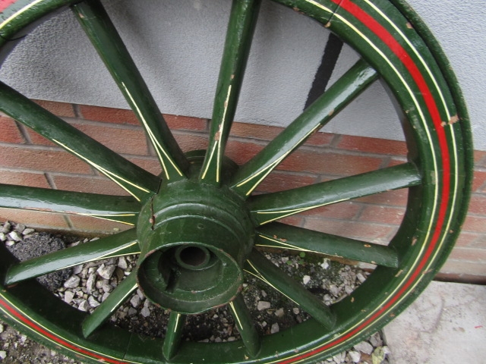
> distance from camera to the spot at column 161, row 136?
A. 54.5 centimeters
B. 396.9 centimeters
C. 105.6 centimeters
D. 204.7 centimeters
C
> Tell me the distance from the viewpoint to the spot at column 439, row 92.
A. 56.8 centimeters
B. 156.3 centimeters
C. 34.2 centimeters
D. 94.2 centimeters
D
> Is the red brick seen at column 329, row 163 farther from the camera than the hub center hole, or is it the other way around?
A. the red brick
B. the hub center hole
A
> Determine whether the wooden spoke seen at column 332, row 192 is located at a distance greater than 50 centimeters from the camera.
A. Yes
B. No
A
> Is the separation between the wheel hub and the camera under 200 centimeters?
A. No
B. Yes
B
